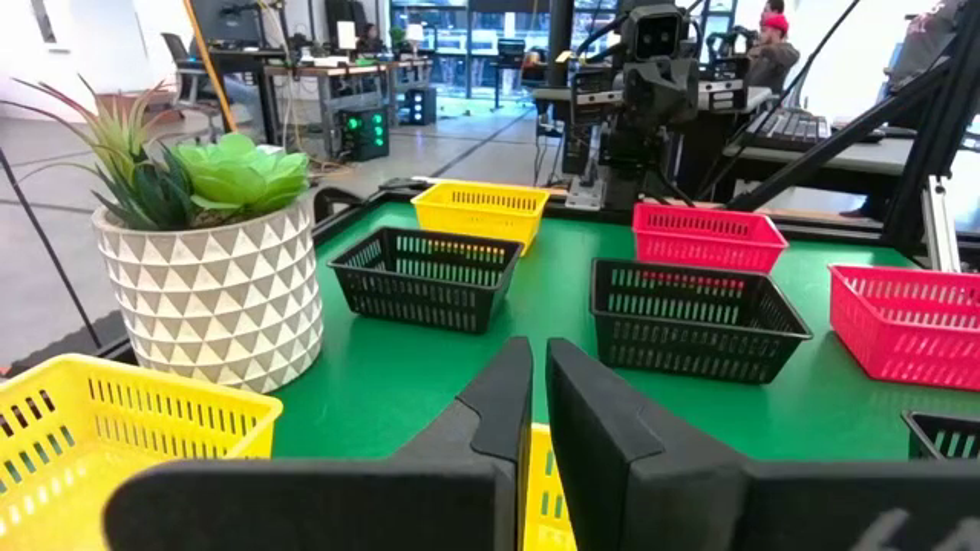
> Is the black basket near [689, 334] narrow enough to fit between the fingers when they open to 220 millimetres?
Yep
> Express, in the camera's frame, the shift needed to bring the black basket near [689, 334] to the location of the red basket near [720, 245]: left/right, up/down, forward/back.
Right by 86 millimetres, up by 75 millimetres and forward by 139 millimetres
> Identify the direction, left or right, in which the yellow basket near [103, 418] must move to be horizontally centred in the picture.
Right
> To get to the red basket near [720, 245], does the yellow basket near [103, 418] need to travel up or down in the frame?
Up
> Which way, closer to the camera or farther from it, must the yellow basket near [103, 418] be carried to arrive at the red basket near [720, 245]?
Farther
